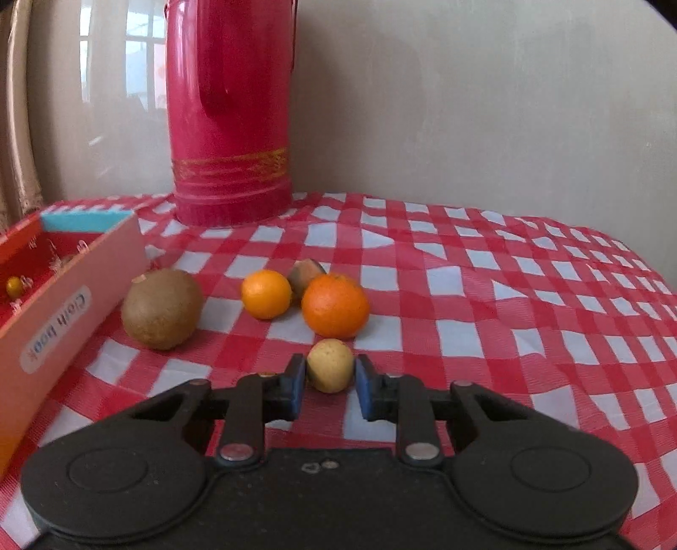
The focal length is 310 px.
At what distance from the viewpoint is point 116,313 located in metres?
0.20

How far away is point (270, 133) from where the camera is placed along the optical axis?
301 millimetres

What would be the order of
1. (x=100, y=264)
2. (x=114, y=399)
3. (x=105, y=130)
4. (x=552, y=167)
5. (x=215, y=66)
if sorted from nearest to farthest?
(x=114, y=399)
(x=100, y=264)
(x=215, y=66)
(x=552, y=167)
(x=105, y=130)

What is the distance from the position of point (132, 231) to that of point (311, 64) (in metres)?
0.31

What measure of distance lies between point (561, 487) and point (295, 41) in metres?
0.48

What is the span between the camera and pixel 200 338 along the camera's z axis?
0.19 m

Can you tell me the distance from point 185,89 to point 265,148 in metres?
0.11

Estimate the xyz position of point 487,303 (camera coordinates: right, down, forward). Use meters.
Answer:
(0.123, 0.014, 0.225)

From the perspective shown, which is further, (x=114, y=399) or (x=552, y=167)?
(x=552, y=167)

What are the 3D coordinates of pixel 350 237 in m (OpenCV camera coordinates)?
(0.019, -0.047, 0.303)

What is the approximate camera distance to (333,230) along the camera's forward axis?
0.31 metres

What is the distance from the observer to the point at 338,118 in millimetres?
385

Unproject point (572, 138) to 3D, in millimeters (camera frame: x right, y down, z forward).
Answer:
(371, -227, 335)

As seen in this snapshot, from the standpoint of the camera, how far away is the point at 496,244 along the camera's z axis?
0.31 meters

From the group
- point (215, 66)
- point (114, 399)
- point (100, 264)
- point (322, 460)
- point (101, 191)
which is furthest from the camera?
point (101, 191)

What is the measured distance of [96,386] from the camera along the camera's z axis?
14.7cm

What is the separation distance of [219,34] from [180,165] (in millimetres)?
153

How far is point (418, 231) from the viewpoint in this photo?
1.080 feet

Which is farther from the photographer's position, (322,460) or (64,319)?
(64,319)

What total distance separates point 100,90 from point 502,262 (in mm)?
676

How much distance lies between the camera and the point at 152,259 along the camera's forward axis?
0.885 ft

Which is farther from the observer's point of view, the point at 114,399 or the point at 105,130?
the point at 105,130

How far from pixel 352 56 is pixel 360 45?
21 millimetres
